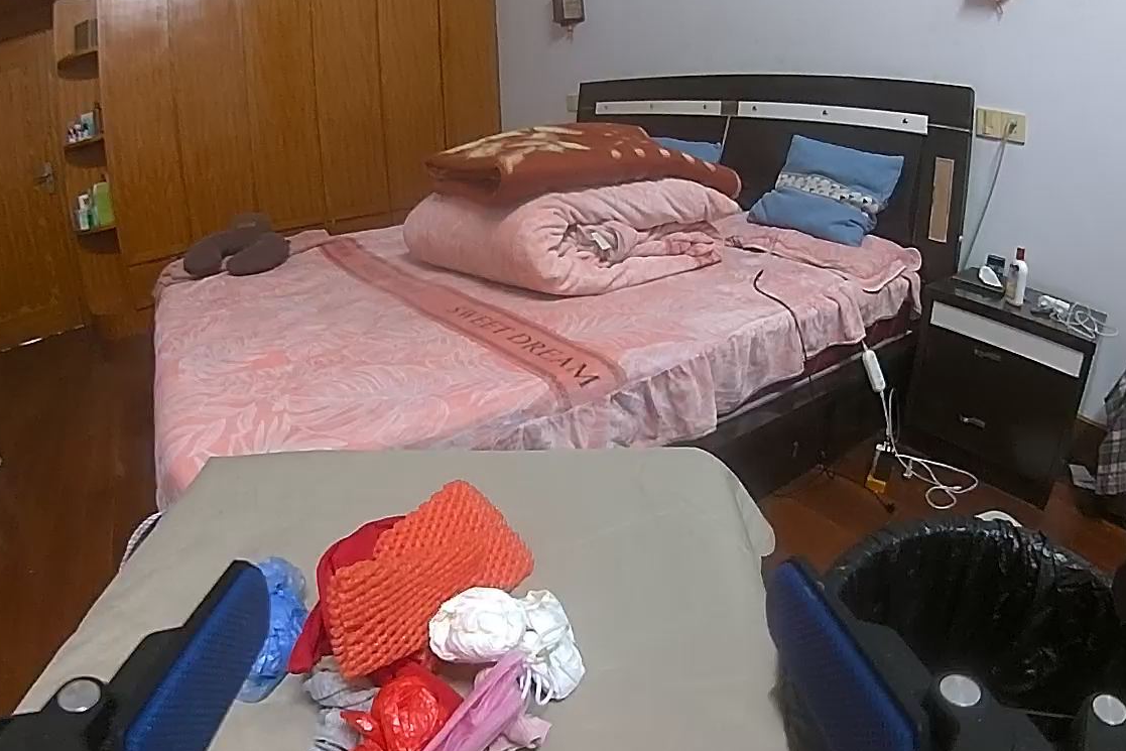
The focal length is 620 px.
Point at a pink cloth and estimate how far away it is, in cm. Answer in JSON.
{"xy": [609, 237], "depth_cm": 135.1}
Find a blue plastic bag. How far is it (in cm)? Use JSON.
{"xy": [284, 583], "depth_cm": 42.9}
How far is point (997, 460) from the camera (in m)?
1.26
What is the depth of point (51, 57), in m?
2.40
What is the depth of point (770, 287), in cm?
138.3
